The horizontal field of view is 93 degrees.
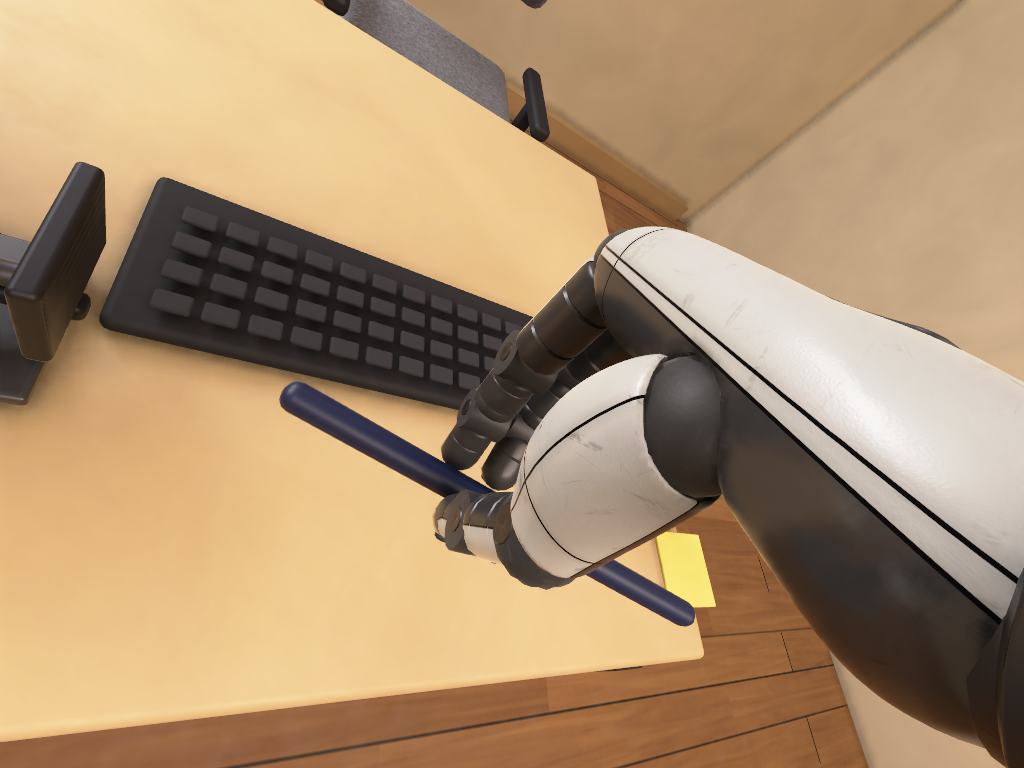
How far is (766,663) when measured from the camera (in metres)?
1.779

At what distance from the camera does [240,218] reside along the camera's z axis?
0.446 metres

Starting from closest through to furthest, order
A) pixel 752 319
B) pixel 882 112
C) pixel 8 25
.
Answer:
pixel 752 319 → pixel 8 25 → pixel 882 112

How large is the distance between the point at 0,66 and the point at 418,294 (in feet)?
1.251

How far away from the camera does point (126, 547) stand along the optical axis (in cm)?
31.3

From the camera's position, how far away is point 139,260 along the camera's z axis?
377 millimetres

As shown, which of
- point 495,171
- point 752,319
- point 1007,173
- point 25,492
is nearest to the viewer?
point 752,319

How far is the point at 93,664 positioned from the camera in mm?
282

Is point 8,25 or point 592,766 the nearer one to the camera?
point 8,25

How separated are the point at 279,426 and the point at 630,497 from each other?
368mm

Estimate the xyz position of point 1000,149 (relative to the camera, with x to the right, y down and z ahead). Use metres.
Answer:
(1.991, -0.956, 1.967)

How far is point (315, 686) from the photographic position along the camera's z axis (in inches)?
13.33

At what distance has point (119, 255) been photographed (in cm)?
38.8

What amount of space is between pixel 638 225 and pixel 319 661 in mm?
2862

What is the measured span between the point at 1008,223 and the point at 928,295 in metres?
0.347

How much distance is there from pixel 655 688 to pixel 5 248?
5.507 feet

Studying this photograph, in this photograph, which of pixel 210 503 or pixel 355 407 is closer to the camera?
pixel 210 503

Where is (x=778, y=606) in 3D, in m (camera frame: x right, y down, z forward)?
(1.093, 0.912, 1.979)

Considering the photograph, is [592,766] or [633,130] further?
[633,130]

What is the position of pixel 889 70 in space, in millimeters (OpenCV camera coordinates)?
(1878, -1560, 2402)

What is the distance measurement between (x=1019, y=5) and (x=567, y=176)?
2604mm

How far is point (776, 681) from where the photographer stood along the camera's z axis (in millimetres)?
1768

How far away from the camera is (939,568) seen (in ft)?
0.204
